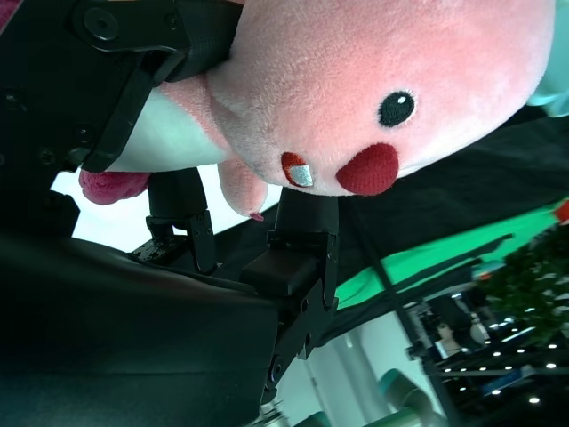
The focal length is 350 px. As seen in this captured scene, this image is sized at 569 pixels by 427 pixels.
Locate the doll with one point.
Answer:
[372, 97]

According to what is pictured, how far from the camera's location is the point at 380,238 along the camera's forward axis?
0.712m

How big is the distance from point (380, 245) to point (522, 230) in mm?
489

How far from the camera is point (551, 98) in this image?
312 mm

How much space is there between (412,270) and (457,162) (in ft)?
0.859

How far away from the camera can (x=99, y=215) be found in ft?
1.133

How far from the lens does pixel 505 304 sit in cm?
331.2

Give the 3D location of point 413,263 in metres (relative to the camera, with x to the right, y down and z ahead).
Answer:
(0.274, 0.103, 0.756)

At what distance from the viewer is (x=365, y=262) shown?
28.11 inches

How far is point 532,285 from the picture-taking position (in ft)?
10.423

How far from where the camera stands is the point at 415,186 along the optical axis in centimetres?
75.5

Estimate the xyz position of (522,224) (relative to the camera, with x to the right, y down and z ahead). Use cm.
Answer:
(57.6, 2.1, 85.0)

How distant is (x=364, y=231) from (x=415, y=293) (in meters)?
0.469

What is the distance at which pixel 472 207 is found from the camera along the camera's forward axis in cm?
75.9

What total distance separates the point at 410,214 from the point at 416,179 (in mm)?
84
